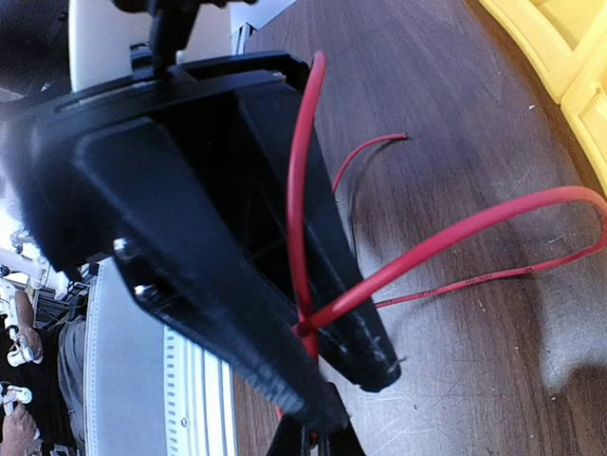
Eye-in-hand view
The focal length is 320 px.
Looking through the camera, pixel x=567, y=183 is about 14.0 centimetres away.
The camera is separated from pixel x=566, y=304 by 12.6 centimetres.
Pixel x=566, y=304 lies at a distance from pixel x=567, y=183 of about 6.7 centimetres.
